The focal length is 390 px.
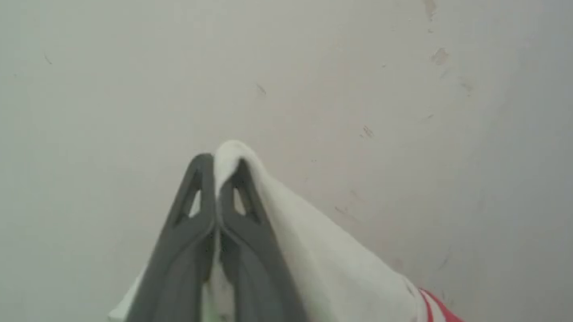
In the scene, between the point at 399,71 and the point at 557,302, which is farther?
the point at 557,302

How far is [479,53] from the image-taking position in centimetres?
40.9

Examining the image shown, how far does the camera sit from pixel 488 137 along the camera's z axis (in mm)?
442

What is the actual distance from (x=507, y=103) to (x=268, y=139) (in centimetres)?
25.0

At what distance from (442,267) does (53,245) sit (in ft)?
1.394

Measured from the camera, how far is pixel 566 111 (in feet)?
1.474

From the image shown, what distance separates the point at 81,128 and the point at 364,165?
0.283 m

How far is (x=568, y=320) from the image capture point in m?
0.560

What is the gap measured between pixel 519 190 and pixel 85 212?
18.17 inches

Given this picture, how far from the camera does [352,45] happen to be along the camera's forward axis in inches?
14.99

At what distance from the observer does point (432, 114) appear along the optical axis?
1.378ft

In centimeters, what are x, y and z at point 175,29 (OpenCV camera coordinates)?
(-10.0, -11.8, 33.8)

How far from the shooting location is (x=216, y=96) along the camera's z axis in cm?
36.7

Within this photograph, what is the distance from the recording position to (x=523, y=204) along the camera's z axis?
0.478 m

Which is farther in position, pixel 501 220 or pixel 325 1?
pixel 501 220

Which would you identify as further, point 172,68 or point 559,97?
point 559,97

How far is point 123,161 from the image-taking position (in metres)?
0.373

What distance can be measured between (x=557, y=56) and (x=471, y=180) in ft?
0.503

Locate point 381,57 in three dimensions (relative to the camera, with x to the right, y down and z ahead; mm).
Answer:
(91, -101, 391)

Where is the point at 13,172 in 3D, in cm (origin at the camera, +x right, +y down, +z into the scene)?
(-26.5, 1.4, 35.4)

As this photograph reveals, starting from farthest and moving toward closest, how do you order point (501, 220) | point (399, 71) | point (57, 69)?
point (501, 220)
point (399, 71)
point (57, 69)

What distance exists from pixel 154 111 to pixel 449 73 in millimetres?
293

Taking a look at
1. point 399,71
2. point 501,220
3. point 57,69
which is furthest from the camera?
point 501,220
